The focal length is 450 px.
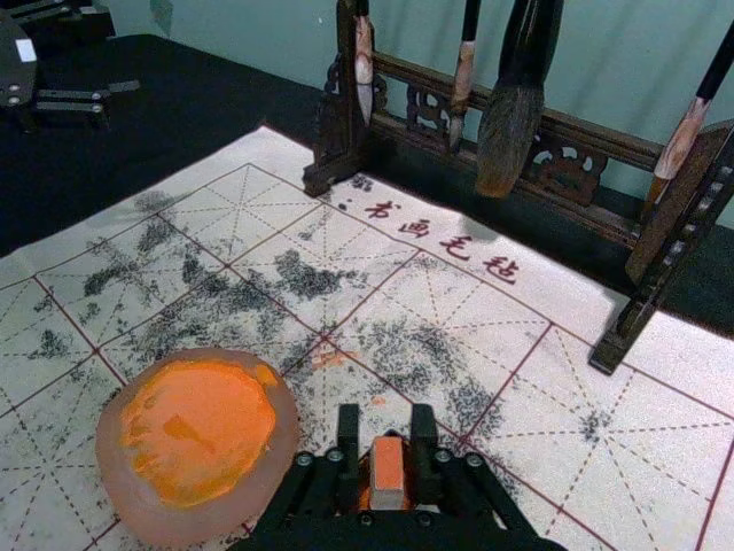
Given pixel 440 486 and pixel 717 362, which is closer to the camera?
pixel 440 486

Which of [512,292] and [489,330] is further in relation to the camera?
[512,292]

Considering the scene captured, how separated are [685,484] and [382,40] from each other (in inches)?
16.84

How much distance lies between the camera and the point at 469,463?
0.133 meters

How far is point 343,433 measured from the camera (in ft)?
0.473

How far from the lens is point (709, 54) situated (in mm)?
289

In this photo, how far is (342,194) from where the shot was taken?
0.380m

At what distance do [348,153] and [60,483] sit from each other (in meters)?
0.294

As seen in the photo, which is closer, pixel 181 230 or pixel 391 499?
pixel 391 499

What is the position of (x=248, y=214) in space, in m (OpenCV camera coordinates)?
(-0.094, -0.050, 0.367)

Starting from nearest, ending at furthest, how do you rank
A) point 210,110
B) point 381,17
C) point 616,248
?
point 616,248 → point 381,17 → point 210,110

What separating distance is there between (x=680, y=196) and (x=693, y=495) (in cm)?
13.8

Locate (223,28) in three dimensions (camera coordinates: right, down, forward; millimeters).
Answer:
(-187, -328, 593)

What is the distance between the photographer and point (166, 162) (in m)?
0.429

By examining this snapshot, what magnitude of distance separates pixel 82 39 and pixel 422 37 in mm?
277

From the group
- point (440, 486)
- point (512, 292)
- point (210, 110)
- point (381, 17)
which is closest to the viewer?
point (440, 486)

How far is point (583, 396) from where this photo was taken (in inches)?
9.46

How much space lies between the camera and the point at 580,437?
0.736ft

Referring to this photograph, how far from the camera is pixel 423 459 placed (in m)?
0.139

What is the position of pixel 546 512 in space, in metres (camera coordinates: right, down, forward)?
(0.082, 0.106, 0.201)

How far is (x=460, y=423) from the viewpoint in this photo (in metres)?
0.234

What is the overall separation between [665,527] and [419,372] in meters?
0.130

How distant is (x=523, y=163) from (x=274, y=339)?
0.180 metres
